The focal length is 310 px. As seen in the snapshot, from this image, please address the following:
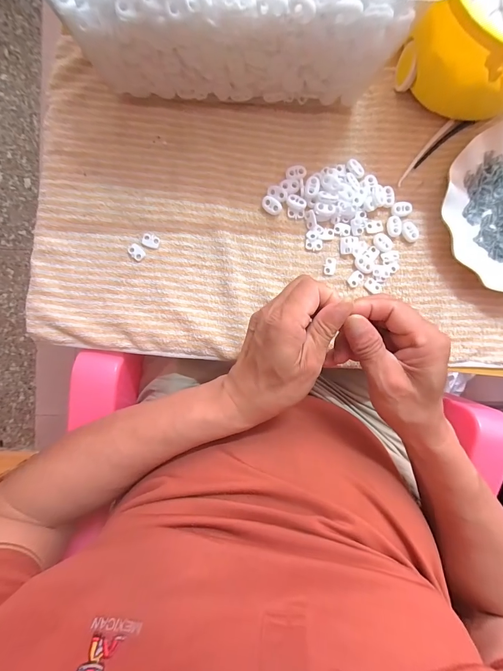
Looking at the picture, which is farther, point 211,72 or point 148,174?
point 148,174

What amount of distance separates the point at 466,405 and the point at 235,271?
340mm

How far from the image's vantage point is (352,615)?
191mm

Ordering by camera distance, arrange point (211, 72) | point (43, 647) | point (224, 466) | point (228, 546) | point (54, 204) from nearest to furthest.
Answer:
point (43, 647) < point (228, 546) < point (224, 466) < point (211, 72) < point (54, 204)

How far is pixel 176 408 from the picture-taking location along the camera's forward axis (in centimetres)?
26.7

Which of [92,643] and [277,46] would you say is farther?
[277,46]

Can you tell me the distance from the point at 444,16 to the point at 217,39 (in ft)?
0.621

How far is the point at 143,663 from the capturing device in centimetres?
15.6

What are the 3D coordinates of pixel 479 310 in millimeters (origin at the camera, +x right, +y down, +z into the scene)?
(258, -28, 353)

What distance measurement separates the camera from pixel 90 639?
6.48 inches

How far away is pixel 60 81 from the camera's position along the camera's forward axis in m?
0.328

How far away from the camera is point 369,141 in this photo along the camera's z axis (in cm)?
34.4

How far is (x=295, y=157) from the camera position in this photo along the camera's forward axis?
13.44 inches

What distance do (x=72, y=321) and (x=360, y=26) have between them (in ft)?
1.163

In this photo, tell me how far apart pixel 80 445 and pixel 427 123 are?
484 mm

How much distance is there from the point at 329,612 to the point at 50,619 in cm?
16.1

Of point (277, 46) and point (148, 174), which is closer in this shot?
point (277, 46)

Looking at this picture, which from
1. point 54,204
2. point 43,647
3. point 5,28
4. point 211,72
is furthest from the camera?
point 5,28

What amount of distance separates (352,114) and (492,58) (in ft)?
0.408

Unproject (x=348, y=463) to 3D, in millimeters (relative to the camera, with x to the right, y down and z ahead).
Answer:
(84, 112, 272)

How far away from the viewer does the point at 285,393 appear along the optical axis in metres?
0.246

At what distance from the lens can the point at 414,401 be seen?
0.238 meters

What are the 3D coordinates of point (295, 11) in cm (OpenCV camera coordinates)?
(3.1, -22.9, 22.1)
